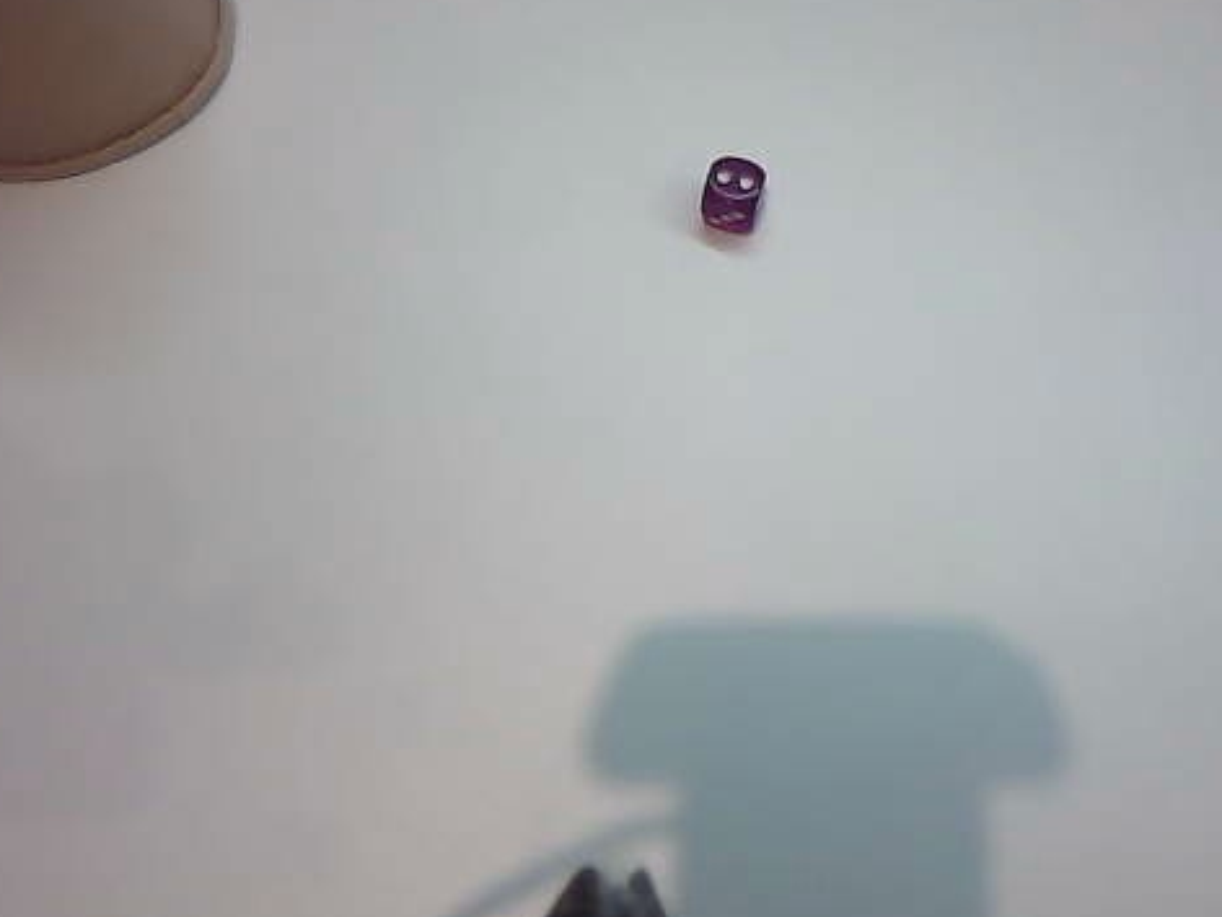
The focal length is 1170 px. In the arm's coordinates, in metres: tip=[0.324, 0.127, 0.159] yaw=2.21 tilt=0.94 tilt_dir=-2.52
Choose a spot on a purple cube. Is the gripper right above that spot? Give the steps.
Purple cube: pixel (739, 192)
Spot straight below the gripper: (655, 889)
Gap right in the picture ~ 0.012 m
Gap up in the picture ~ 0.137 m
Picture right, in the arm's axes = (cos(yaw), sin(yaw)) = (cos(2.21), sin(2.21)) = (-0.597, 0.803)
Picture up, in the arm's axes = (-sin(yaw), cos(yaw)) = (-0.803, -0.597)
Move = gap right * picture right + gap up * picture up = 0.012 * (-0.597, 0.803) + 0.137 * (-0.803, -0.597) = (-0.117, -0.072) m
Goal = tip + move = (0.324, 0.127) + (-0.117, -0.072) = (0.207, 0.055) m
Distance to move = sqrt((-0.117)**2 + (-0.072)**2) = 0.137 m
Lined up (within 0.02 m)? 0.137 >= 0.02, so no
